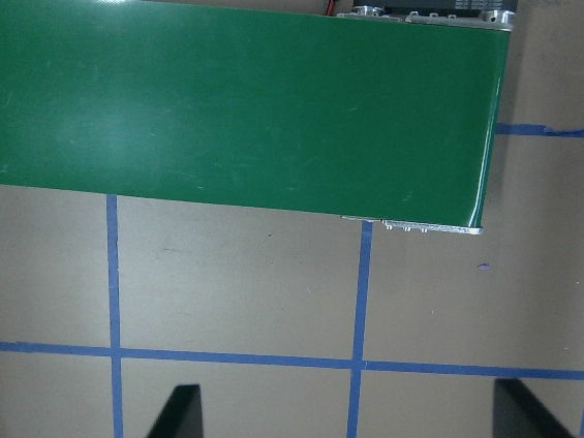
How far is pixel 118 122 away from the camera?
0.380 metres

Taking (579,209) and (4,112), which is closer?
(4,112)

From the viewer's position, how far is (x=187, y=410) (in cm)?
13.1

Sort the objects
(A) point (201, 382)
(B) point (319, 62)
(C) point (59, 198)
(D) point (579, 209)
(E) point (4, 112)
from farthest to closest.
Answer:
(A) point (201, 382)
(C) point (59, 198)
(D) point (579, 209)
(E) point (4, 112)
(B) point (319, 62)

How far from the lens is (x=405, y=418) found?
494mm

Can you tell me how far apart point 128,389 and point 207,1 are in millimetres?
391

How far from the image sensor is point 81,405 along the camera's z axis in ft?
1.682

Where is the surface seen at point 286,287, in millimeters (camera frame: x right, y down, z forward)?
(-5, 68, 473)

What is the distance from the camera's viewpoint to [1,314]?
1.631 ft

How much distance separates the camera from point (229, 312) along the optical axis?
1.581ft

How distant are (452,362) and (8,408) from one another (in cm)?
46.7

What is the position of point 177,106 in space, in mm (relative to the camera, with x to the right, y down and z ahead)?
(-89, -87, 375)

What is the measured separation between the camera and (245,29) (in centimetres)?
36.0

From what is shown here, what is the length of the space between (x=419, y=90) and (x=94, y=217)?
0.323 meters

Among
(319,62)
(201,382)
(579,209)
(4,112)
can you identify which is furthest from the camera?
(201,382)

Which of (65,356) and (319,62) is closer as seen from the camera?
(319,62)

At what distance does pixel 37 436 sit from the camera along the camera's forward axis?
52.3cm

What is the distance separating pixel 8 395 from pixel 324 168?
16.44 inches

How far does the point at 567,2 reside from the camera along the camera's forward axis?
406mm

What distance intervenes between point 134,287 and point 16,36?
24.2cm

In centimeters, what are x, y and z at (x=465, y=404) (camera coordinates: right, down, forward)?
(17.9, 19.1, 48.7)

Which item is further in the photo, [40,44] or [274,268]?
[274,268]

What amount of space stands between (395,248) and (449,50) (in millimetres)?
189
